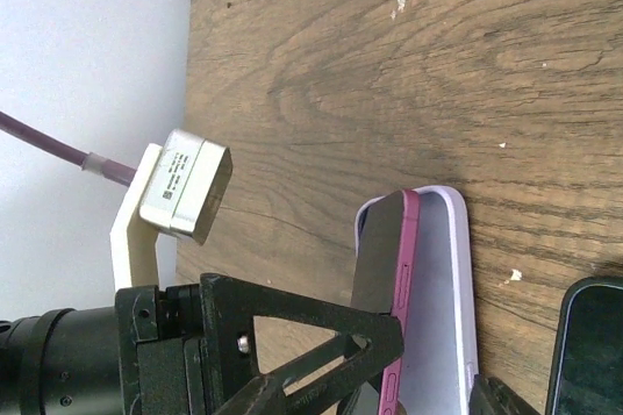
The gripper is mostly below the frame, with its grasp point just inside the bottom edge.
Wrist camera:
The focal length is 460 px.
approach-axis distance from fingertips to the phone at (365,414): 73 mm
Vertical TCP aim correction toward the phone at (365,414) (wrist cam): Down
jaw tip to the lavender case at (439,357) distance: 129 mm
